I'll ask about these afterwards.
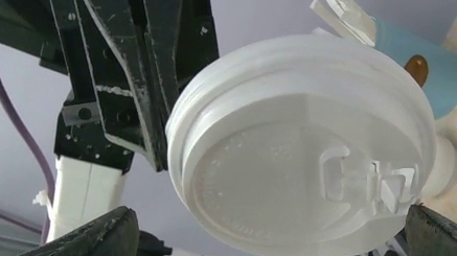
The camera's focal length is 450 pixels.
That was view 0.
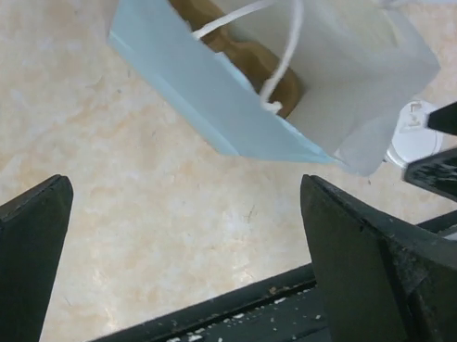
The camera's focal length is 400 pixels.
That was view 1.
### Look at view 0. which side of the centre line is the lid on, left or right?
right

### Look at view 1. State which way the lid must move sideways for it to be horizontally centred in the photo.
left

